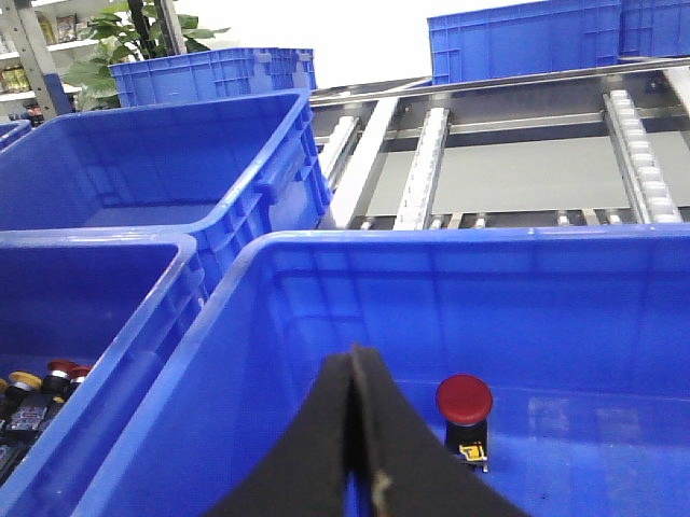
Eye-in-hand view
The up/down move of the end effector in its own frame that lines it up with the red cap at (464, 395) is 149 mm down.
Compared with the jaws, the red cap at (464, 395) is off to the right.
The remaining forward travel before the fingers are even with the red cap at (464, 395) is 200 mm.
